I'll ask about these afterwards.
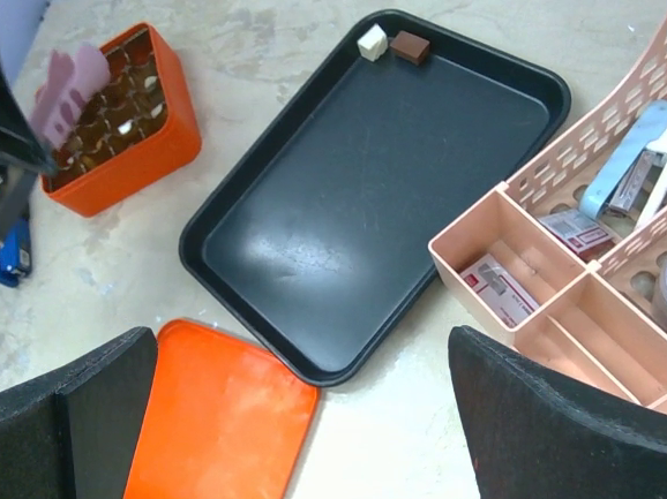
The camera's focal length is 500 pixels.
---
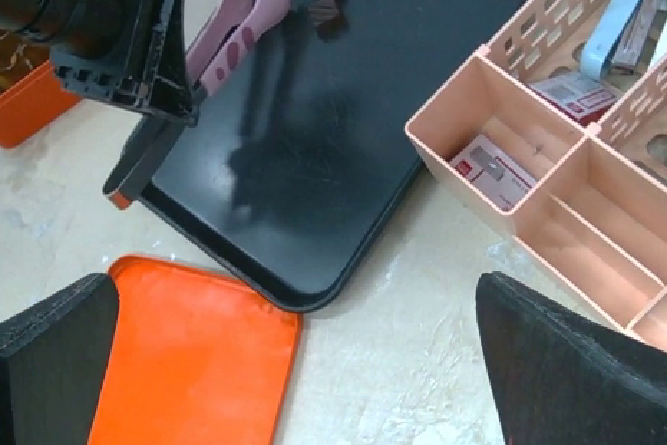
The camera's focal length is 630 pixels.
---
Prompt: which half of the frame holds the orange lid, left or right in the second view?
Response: left

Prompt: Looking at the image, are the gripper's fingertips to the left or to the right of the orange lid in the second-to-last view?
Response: right

